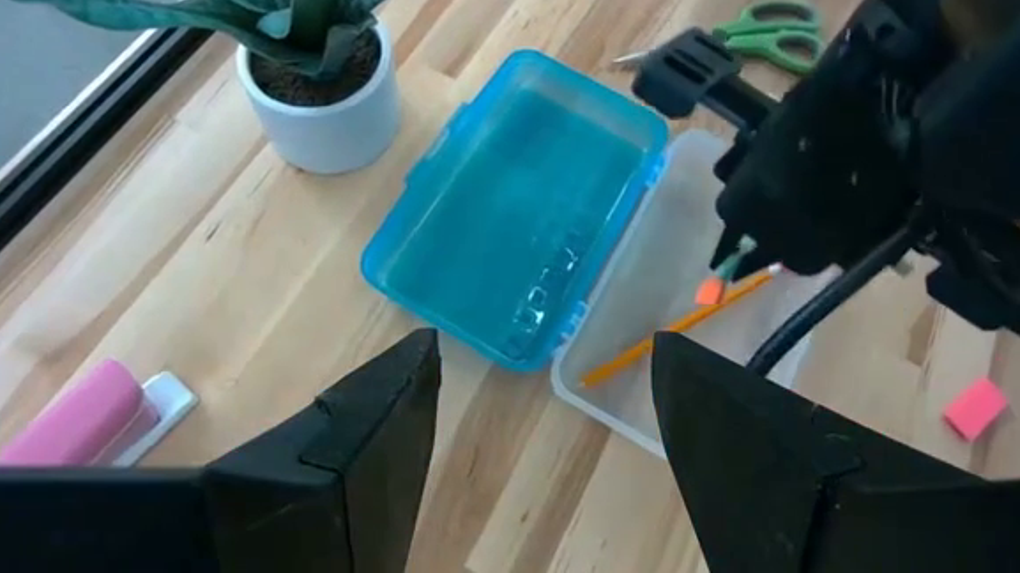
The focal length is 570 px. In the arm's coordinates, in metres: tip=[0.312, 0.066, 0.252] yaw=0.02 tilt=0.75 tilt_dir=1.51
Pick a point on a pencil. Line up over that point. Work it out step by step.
Pencil: at (616, 368)
Where the gripper would land: (490, 456)
Error right in the picture ≈ 0.081 m
Error up in the picture ≈ 0.054 m
Picture right, in the arm's axes = (cos(yaw), sin(yaw)) = (cos(0.02), sin(0.02)) = (1.000, 0.020)
Picture up, in the arm's axes = (-sin(yaw), cos(yaw)) = (-0.020, 1.000)
Move = error right × picture right + error up × picture up = 0.081 × (1.000, 0.020) + 0.054 × (-0.020, 1.000) = (0.080, 0.056) m
Goal = tip + move = (0.312, 0.066) + (0.080, 0.056) = (0.392, 0.122) m
Length of the move = √(0.080² + 0.056²) = 0.098 m
Lined up before moving (within 0.02 m)? 0.098 ≥ 0.02, so no
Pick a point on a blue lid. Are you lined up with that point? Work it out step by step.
Blue lid: at (490, 246)
Where the gripper would land: (490, 456)
Error right in the picture ≈ -0.002 m
Error up in the picture ≈ 0.138 m
Picture right, in the arm's axes = (cos(yaw), sin(yaw)) = (cos(0.02), sin(0.02)) = (1.000, 0.020)
Picture up, in the arm's axes = (-sin(yaw), cos(yaw)) = (-0.020, 1.000)
Move = error right × picture right + error up × picture up = -0.002 × (1.000, 0.020) + 0.138 × (-0.020, 1.000) = (-0.005, 0.138) m
Goal = tip + move = (0.312, 0.066) + (-0.005, 0.138) = (0.307, 0.204) m
Length of the move = √((-0.005)² + 0.138²) = 0.138 m
Lined up (within 0.02 m)? 0.138 ≥ 0.02, so no
